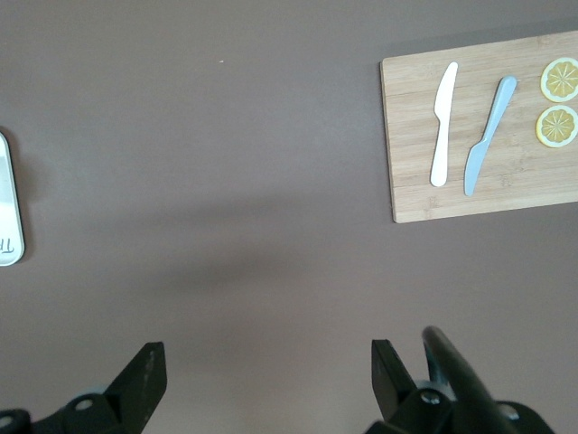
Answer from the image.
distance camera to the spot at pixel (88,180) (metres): 0.542
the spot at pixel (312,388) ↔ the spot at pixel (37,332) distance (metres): 0.477
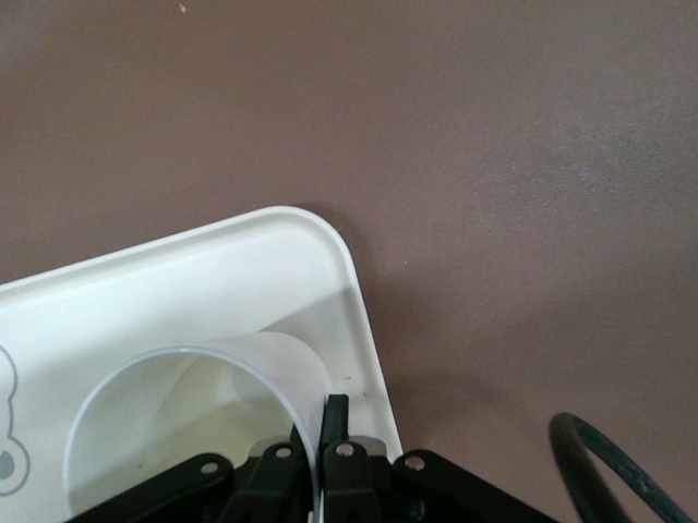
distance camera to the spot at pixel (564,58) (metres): 0.187
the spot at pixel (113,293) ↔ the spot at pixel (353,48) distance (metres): 0.168
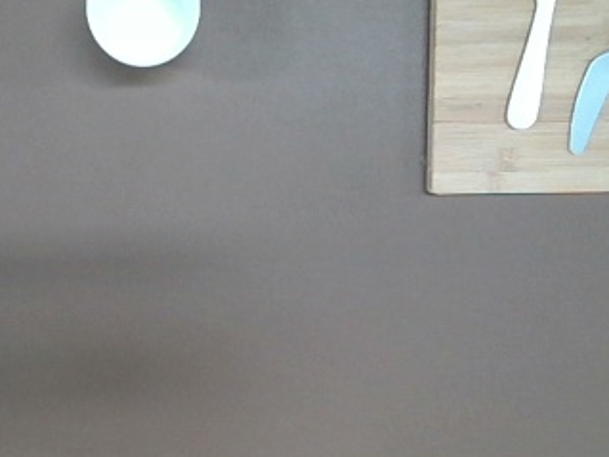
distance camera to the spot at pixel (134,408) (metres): 0.606
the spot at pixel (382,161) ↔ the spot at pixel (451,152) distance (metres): 0.052
